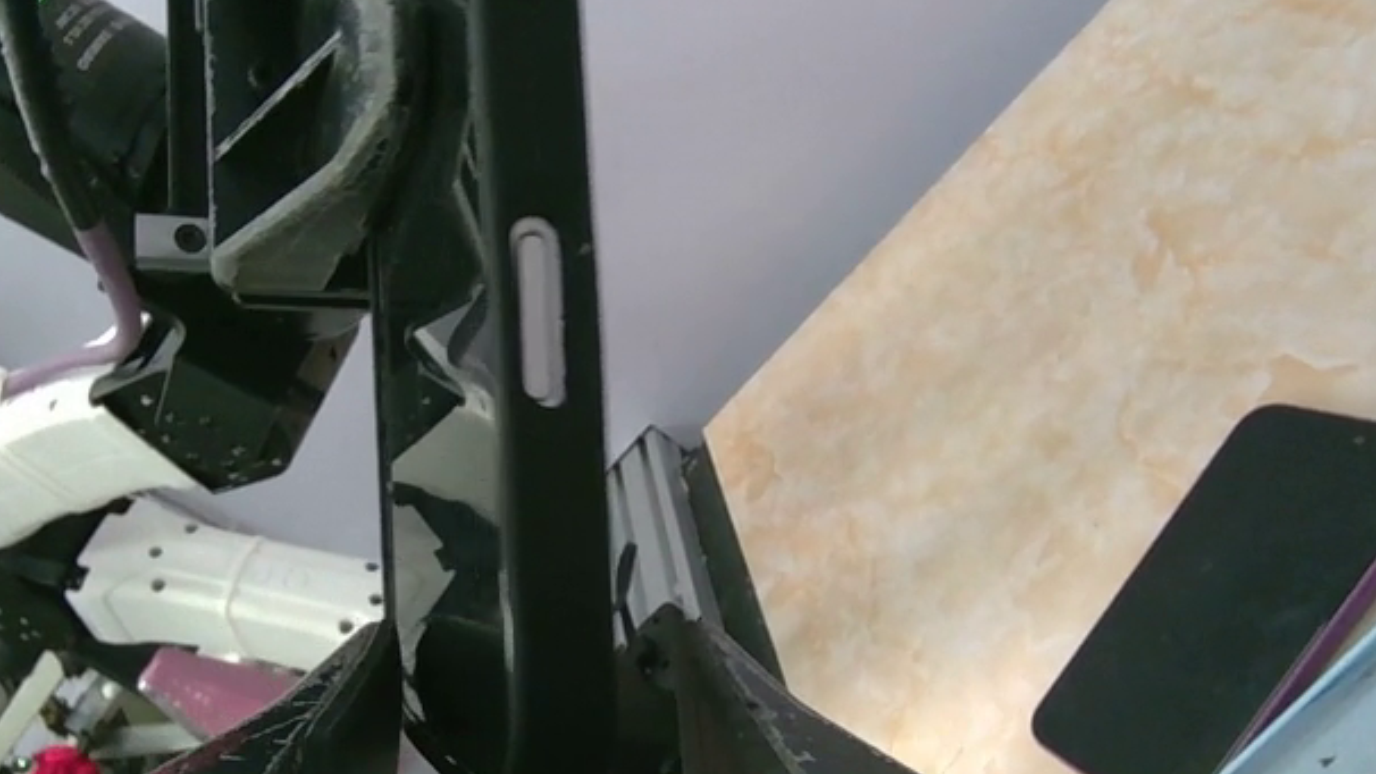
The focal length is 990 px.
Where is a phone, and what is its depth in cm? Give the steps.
Pixel: (1313, 500)
Edge pixels: (1161, 532), (1330, 654)
Size in the image = √((1330 − 1161)² + (654 − 532)²) = 208 px
Physical size ≈ 7.0 cm
Distance = focal length × physical size / size in the image = 990 × 7.0 / 208 = 33.3 cm
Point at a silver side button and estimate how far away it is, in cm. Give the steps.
Pixel: (537, 244)
Edge pixels: (534, 218), (549, 405)
Size in the image = √((549 − 534)² + (405 − 218)²) = 188 px
Physical size ≈ 1.9 cm
Distance = focal length × physical size / size in the image = 990 × 1.9 / 188 = 10.0 cm
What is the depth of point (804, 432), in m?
0.605
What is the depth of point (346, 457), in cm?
77.6
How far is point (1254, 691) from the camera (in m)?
0.300
